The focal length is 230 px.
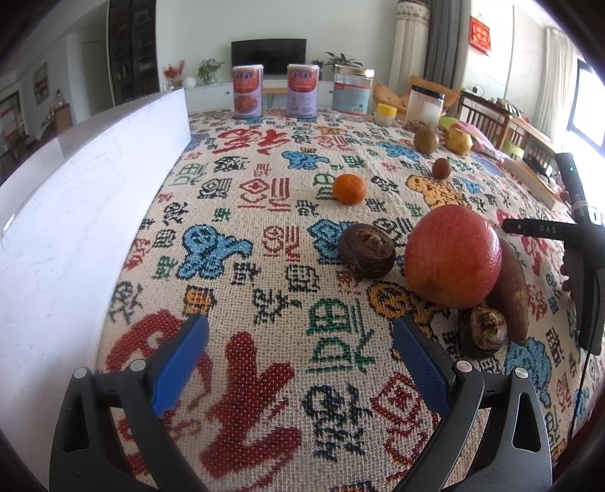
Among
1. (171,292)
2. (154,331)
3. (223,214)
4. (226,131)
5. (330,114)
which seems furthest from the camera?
(330,114)

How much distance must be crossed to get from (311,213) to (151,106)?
0.683ft

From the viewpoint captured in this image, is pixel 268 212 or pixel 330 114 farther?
pixel 330 114

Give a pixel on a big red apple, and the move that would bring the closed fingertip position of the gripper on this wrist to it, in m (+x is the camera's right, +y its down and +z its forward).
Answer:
(453, 257), offset (0.079, -0.031, -0.030)

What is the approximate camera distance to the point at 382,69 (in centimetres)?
207.0

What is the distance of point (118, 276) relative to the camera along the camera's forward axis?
0.457ft

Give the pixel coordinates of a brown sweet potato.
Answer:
(512, 291)

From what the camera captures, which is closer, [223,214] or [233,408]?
[233,408]

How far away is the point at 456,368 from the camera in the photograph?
0.062 metres

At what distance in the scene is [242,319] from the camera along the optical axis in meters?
0.129

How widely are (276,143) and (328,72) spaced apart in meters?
2.659

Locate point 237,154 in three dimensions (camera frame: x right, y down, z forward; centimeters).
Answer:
(-8.3, -12.8, 28.6)

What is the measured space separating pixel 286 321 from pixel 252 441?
0.071 m

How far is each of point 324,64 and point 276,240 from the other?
112.72 inches

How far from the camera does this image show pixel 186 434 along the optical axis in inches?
3.11

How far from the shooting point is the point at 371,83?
0.383m

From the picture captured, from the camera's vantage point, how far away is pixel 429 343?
0.260ft

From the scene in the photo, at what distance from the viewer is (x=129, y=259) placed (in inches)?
6.05

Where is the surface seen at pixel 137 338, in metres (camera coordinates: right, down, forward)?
(-0.100, 0.055, 0.111)
